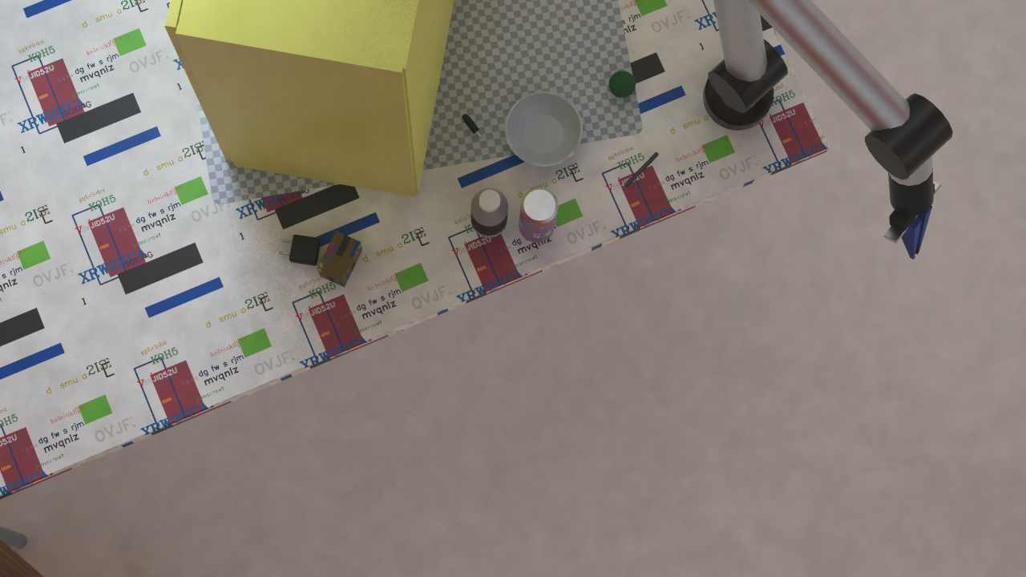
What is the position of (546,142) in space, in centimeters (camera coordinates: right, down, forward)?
(4.9, -21.6, 311.4)

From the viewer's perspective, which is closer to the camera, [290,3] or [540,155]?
[290,3]

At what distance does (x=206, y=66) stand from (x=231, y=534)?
139.2cm

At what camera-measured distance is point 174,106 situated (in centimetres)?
311.8

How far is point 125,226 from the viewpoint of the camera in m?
3.083

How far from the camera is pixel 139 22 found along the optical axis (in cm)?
314.1

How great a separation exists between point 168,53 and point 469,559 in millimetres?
1146

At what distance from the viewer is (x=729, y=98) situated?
118.79 inches

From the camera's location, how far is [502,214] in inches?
118.06

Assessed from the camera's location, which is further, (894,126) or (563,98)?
(563,98)

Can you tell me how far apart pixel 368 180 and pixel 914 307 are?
4.208 ft

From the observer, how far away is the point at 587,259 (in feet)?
12.768

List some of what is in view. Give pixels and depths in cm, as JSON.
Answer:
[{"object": "bowl", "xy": [543, 128], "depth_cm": 311.8}]

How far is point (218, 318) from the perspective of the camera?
3.060m

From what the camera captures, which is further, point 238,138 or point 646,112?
point 646,112

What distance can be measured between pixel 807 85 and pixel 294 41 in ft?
5.561

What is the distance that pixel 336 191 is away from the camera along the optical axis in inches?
122.01

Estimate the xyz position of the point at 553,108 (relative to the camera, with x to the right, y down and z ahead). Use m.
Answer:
(0.060, -0.266, 3.117)
